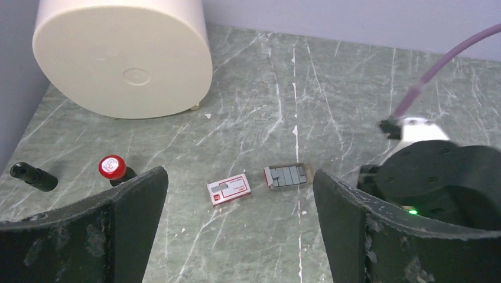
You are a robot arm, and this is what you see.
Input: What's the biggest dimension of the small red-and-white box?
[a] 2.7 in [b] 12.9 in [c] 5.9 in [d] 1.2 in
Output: a
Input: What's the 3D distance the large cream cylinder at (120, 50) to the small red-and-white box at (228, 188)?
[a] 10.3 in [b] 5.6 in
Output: a
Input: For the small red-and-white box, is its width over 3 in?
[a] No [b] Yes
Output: a
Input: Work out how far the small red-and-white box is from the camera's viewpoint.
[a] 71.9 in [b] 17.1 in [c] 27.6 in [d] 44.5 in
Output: b
